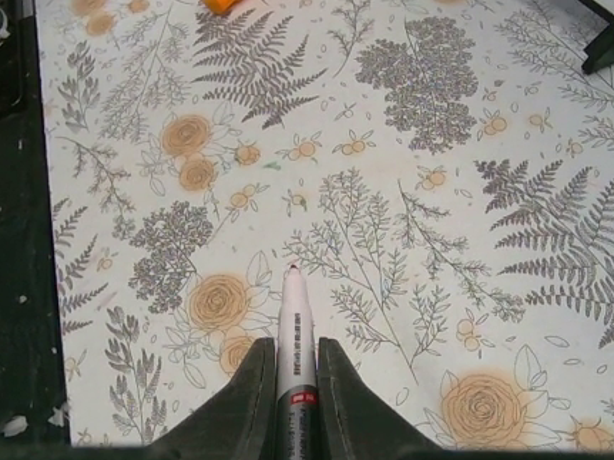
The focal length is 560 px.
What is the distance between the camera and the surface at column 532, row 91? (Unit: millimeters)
approximately 396 millimeters

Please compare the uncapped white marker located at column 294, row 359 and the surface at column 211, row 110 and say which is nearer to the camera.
the uncapped white marker located at column 294, row 359

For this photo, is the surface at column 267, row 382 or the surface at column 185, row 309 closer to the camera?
the surface at column 267, row 382

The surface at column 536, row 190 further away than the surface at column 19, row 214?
no

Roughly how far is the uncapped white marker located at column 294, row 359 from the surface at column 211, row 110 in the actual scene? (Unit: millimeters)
approximately 349 millimeters

